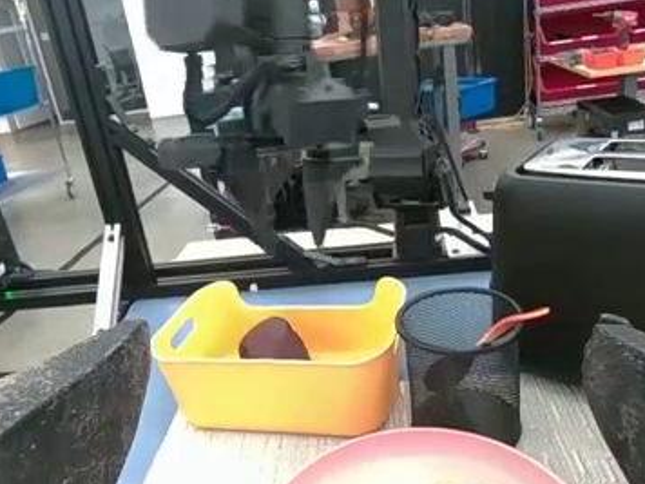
Q: Tell me the distance between the camera and the point at 511,35.
A) 368.1 centimeters
B) 54.3 centimeters
C) 102.7 centimeters
D) 194.5 centimeters
A: A) 368.1 centimeters
Q: How far does the camera sit from the point at 64,243?
A) 330.8 centimeters
B) 150.3 centimeters
C) 490.6 centimeters
D) 223.0 centimeters
A: A) 330.8 centimeters
Q: Which has more distance from the camera: the point at 441,46 or the point at 600,350?
A) the point at 600,350
B) the point at 441,46
A: B) the point at 441,46
Q: What's the depth of the point at 189,271 in this frame?
A) 76.8 centimeters
B) 122.0 centimeters
C) 194.0 centimeters
A: A) 76.8 centimeters
Q: Depth estimate for the point at 174,6, please.
A) 52.0 centimeters
B) 34.9 centimeters
A: B) 34.9 centimeters
Q: dist the point at 189,271 to the point at 64,243?
A) 477.9 centimeters
B) 798.8 centimeters
C) 1335.1 centimeters
D) 285.9 centimeters
A: D) 285.9 centimeters
Q: What's the distance from my viewpoint to the point at 153,28?
A) 36.0 centimeters
B) 160.6 centimeters
C) 76.0 centimeters
A: A) 36.0 centimeters
